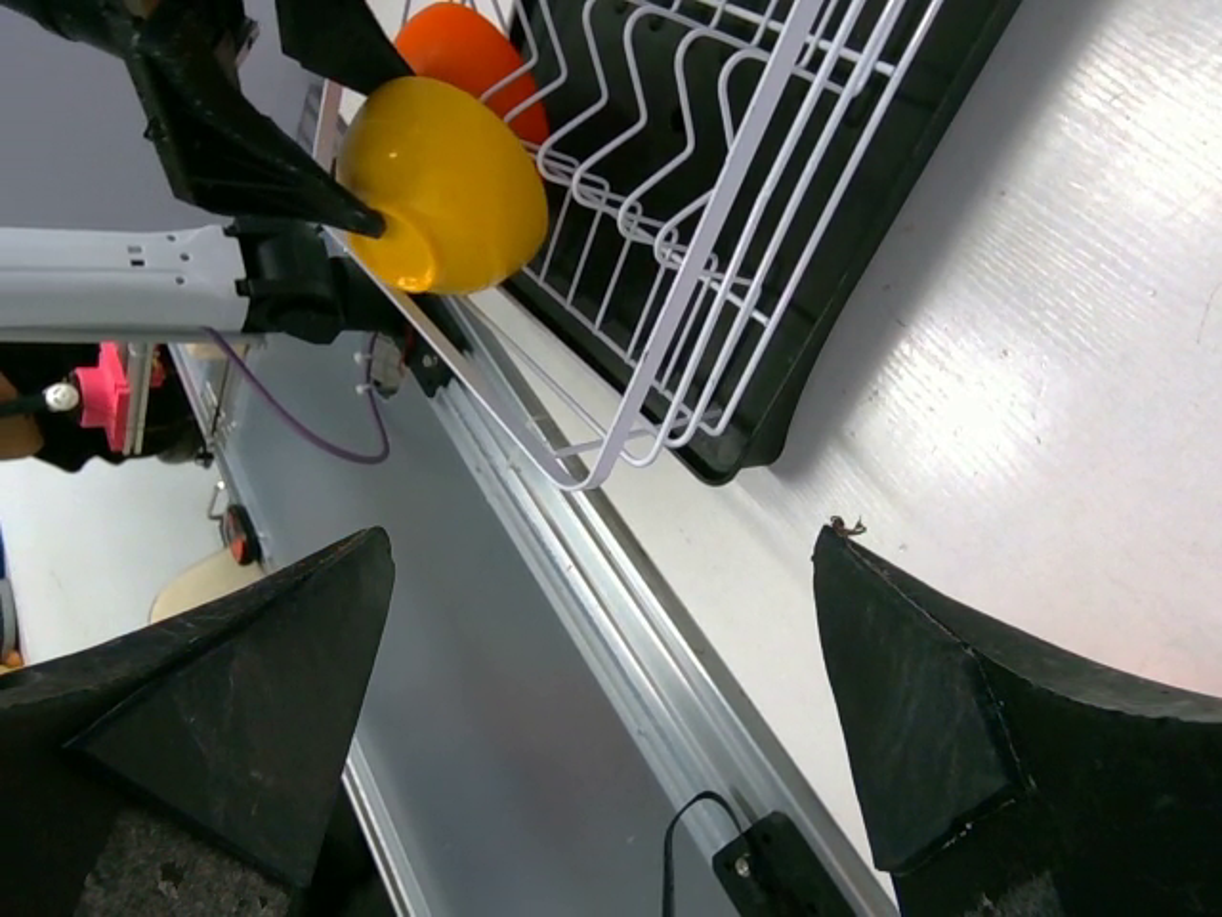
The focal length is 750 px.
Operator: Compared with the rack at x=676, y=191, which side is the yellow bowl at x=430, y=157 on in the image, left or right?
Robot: Left
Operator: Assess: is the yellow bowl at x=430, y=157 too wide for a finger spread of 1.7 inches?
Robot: Yep
